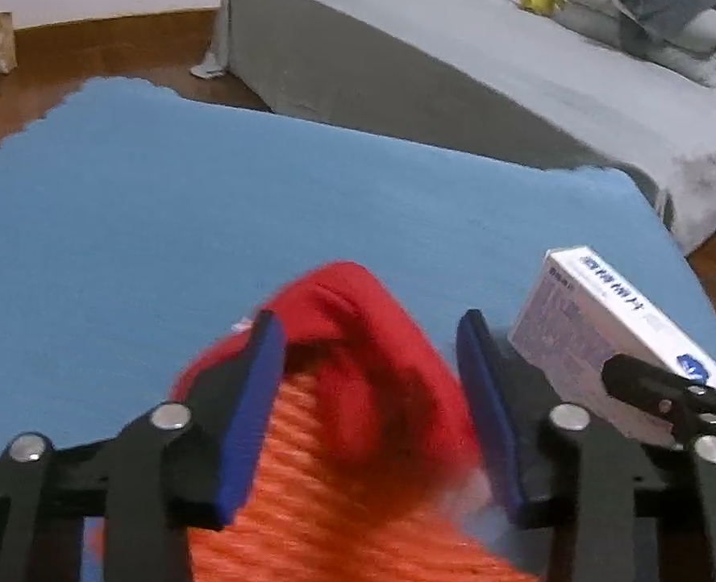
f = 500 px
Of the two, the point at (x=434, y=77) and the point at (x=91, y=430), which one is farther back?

the point at (x=434, y=77)

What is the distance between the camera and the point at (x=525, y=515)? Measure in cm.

~6.7 centimeters

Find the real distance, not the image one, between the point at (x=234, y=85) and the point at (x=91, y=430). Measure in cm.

~177.6 centimeters

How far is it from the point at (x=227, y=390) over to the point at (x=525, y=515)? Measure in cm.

~5.5 centimeters

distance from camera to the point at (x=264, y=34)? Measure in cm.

~148.8 centimeters

